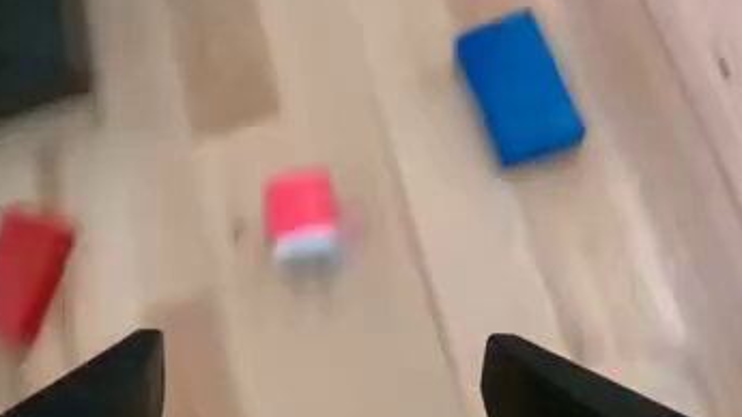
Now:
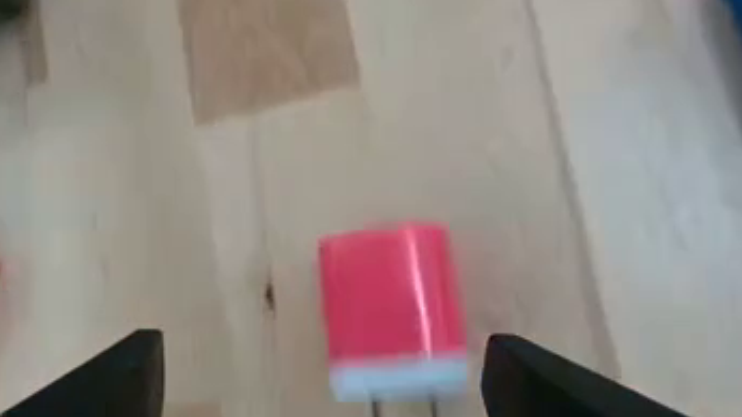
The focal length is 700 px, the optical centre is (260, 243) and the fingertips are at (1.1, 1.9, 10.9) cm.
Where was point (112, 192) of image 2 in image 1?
[146, 185]
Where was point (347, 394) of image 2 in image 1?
[280, 258]
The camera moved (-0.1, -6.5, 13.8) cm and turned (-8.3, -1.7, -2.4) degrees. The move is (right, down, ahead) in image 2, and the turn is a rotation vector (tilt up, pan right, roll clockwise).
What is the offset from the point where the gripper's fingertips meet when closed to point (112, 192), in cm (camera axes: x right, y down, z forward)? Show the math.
Same point in image 1: (146, 185)
Lens distortion: small
Corrected for the turn = (146, 185) rotated by (8.3, 1.7, 2.4) degrees = (170, 77)
Parallax in y = 77 - 192 = -115 px
Pixels from centre = 77 - 243 = -166 px
Depth = (focal length * move down - pixels from centre * move ahead) / parallax = (700 * (-6.5) - (-166) * 13.8) / (-115) = (-4550 - (-2290.8)) / (-115) = -2259.2 / (-115) = 19.6 cm
Right of the camera = (x - centre x) * depth / focal length = (112 - 260) * 19.6 / 700 = -4.1 cm
Down from the camera = (y - centre y) * depth / focal length = (192 - 243) * 19.6 / 700 = -1.4 cm
From the fingertips = (right, down, depth) - fingertips = (-4.1, -1.4, 19.6) - (1.1, 1.9, 10.9) = (-5.2, -3.3, 8.7) cm
Is that point where the fingertips would close? no
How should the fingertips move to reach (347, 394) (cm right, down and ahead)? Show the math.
Same point in image 1: (280, 258)
Lens distortion: small
Corrected for the turn = (280, 258) rotated by (8.3, 1.7, 2.4) degrees = (303, 157)
Parallax in y = 157 - 394 = -237 px
Pixels from centre = 157 - 243 = -86 px
Depth = (focal length * move down - pixels from centre * move ahead) / parallax = (700 * (-6.5) - (-86) * 13.8) / (-237) = (-4550 - (-1186.8)) / (-237) = -3363.2 / (-237) = 14.2 cm
Right of the camera = (x - centre x) * depth / focal length = (347 - 260) * 14.2 / 700 = 1.8 cm
Down from the camera = (y - centre y) * depth / focal length = (394 - 243) * 14.2 / 700 = 3.1 cm
From the fingertips = (right, down, depth) - fingertips = (1.8, 3.1, 14.2) - (1.1, 1.9, 10.9) = (0.7, 1.2, 3.3) cm
Is that point where the fingertips would close? no
